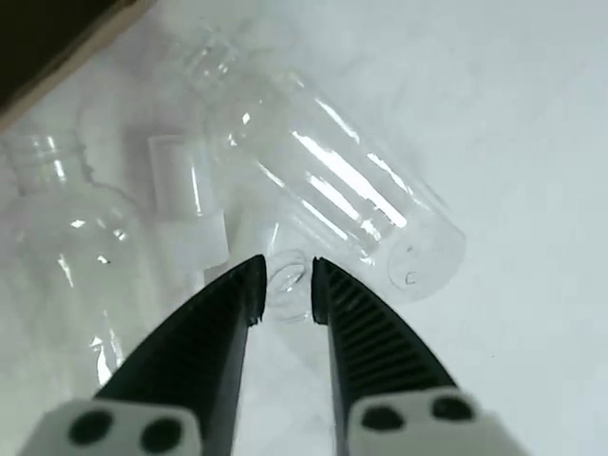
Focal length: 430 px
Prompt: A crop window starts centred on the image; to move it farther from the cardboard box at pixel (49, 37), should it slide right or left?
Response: right

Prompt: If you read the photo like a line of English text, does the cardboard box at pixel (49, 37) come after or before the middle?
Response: before

